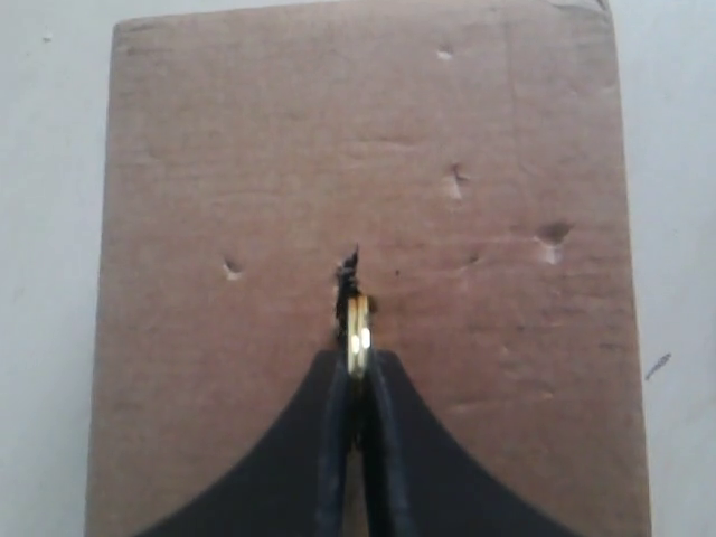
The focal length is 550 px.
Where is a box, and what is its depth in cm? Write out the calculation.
Position in the image: (225, 168)
Opposite edges: (101, 268), (630, 268)
Apparent span = 630 − 101 = 529 px
True span ≈ 13.2 cm
Distance = focal length × true span ÷ apparent span = 550 × 13.2 ÷ 529 = 13.7 cm
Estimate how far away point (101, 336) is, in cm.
14.4
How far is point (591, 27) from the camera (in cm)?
13.6
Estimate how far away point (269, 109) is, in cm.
14.5
